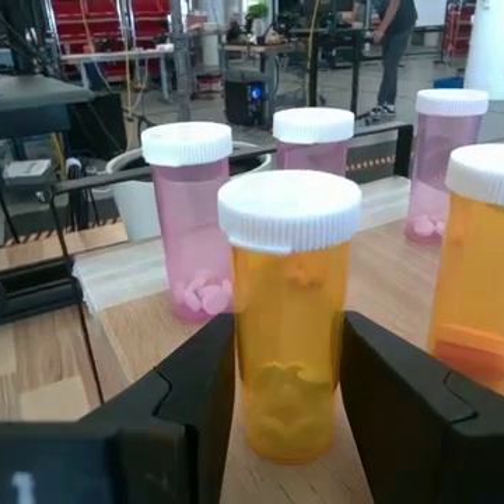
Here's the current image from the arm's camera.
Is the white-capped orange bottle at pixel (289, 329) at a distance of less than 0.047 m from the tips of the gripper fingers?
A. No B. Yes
B. Yes
